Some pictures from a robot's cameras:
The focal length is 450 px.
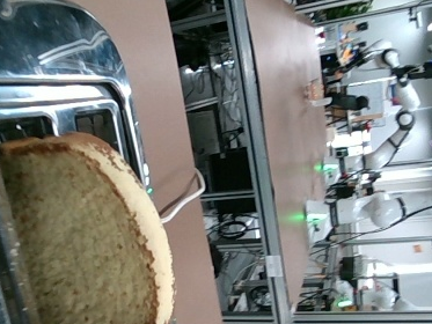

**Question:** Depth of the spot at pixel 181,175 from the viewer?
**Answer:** 768 millimeters

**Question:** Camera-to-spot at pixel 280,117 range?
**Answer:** 1774 millimeters

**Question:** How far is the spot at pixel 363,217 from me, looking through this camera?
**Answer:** 2109 millimeters

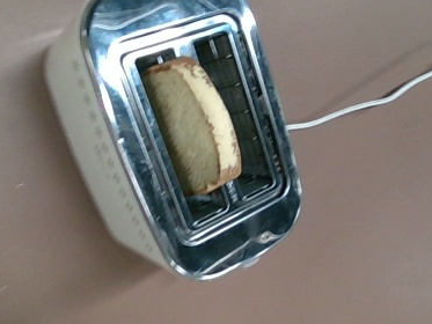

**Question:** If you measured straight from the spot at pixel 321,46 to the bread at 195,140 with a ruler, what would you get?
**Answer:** 392 millimeters

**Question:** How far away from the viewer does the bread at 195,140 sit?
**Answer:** 342 millimeters

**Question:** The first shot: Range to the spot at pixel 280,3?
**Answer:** 2021 millimeters

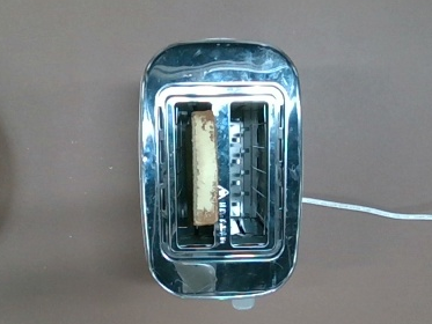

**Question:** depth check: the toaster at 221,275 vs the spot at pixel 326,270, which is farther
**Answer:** the spot at pixel 326,270

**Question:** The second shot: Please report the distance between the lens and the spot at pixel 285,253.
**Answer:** 638 millimeters

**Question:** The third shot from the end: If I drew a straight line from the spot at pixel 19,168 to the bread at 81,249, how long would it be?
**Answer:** 40 millimeters

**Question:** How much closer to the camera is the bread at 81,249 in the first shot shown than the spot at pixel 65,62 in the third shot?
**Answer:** 413 millimeters

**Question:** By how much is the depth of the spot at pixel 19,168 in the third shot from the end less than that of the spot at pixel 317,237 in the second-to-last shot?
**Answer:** 491 millimeters

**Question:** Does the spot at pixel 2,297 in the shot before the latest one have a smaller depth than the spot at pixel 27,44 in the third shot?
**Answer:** yes

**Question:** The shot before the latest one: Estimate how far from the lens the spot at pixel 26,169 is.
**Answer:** 466 millimeters

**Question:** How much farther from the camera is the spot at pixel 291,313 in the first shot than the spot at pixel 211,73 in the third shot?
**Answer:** 1198 millimeters

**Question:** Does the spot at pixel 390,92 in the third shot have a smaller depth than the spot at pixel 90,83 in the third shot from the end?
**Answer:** no

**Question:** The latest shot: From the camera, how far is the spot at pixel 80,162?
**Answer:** 599 millimeters

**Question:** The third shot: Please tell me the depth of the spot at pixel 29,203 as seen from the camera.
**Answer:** 601 millimeters

